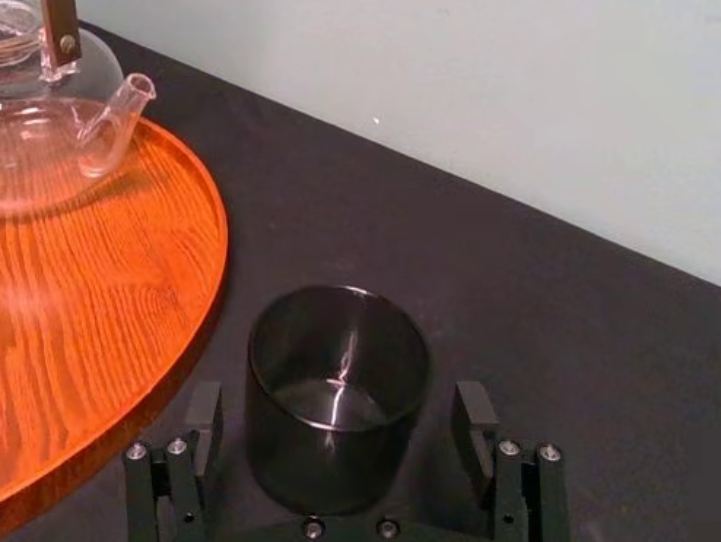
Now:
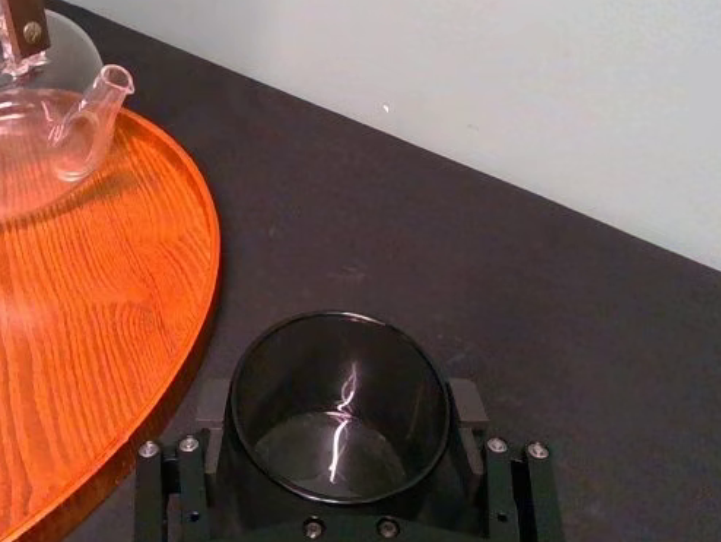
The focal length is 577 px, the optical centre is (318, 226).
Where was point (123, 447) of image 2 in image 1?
[146, 398]
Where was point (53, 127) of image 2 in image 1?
[81, 129]
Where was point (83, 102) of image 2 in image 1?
[108, 107]
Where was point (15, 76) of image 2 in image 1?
[49, 82]
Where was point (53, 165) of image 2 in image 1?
[78, 163]
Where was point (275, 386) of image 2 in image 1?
[278, 345]
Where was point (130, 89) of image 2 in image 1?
[152, 95]
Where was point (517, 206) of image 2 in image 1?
[493, 208]
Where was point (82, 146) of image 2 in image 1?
[102, 148]
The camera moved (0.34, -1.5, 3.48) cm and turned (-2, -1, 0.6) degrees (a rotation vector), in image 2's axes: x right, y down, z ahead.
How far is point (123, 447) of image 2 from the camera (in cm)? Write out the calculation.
Same point in image 1: (146, 398)
Lens distortion: small
Corrected for the turn = (146, 398) rotated by (2, 1, -0.6) degrees = (160, 377)
Shift in y = 377 - 447 = -70 px
Pixels from centre = 377 - 226 = 151 px
Depth = (focal length * move down - pixels from centre * move ahead) / shift = (577 * (-1.5) - 151 * 3.48) / (-70) = (-865.5 - 525.48) / (-70) = -1390.98 / (-70) = 19.9 cm
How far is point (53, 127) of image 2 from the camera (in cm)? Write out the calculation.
Same point in image 1: (81, 129)
Lens distortion: small
Corrected for the turn = (81, 129) rotated by (2, 1, -0.6) degrees = (90, 111)
Shift in x = 90 - 53 = 37 px
Pixels from centre = 90 - 318 = -228 px
Depth = (focal length * move right - pixels from centre * move ahead) / shift = (577 * 0.34 - (-228) * 3.48) / 37 = (196.18 - (-793.44)) / 37 = 989.62 / 37 = 26.7 cm
